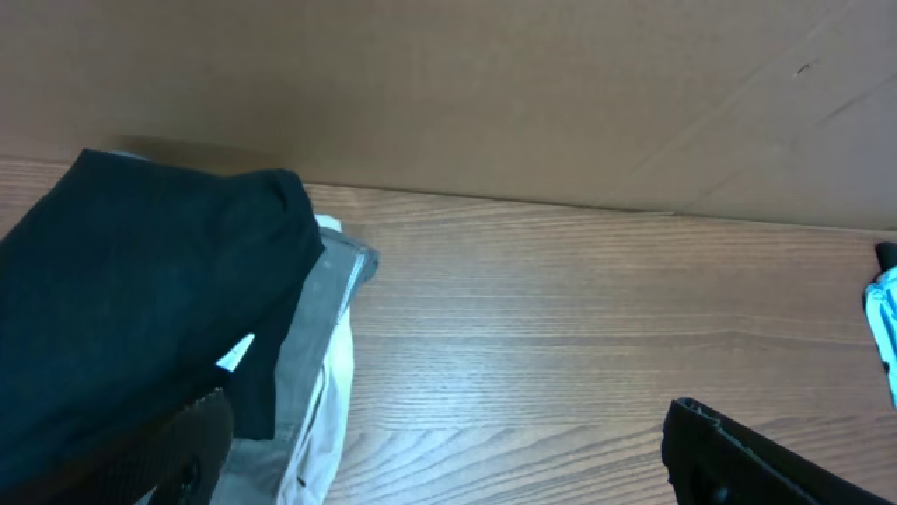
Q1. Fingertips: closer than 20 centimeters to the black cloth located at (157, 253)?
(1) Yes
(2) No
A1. 2

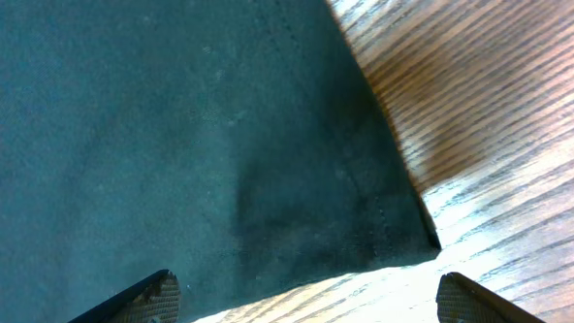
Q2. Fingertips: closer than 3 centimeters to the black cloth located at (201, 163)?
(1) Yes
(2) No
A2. 2

